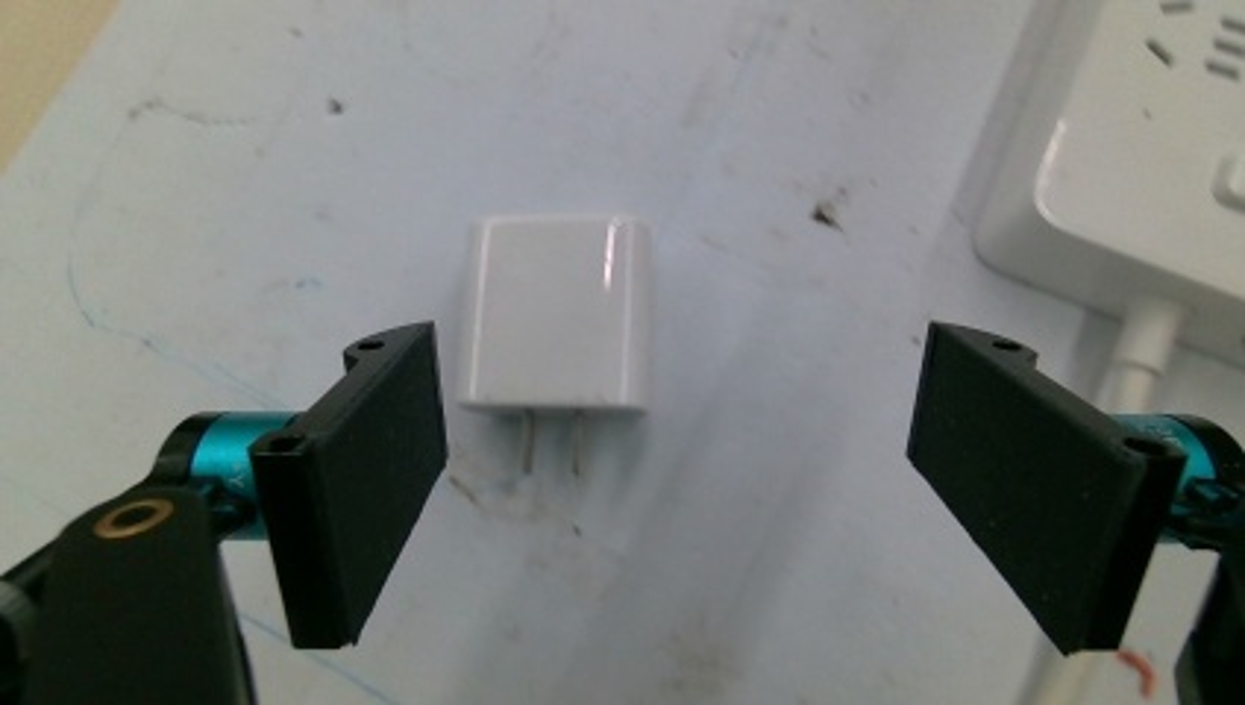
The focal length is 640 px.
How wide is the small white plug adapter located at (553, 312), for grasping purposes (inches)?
Approximately 1.8 inches

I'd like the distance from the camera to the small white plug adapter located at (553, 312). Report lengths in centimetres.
Approximately 15.8 centimetres

